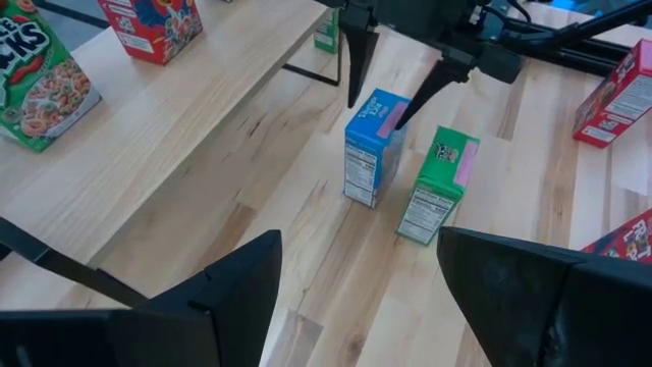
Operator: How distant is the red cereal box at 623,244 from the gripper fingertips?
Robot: Something like 326 millimetres.
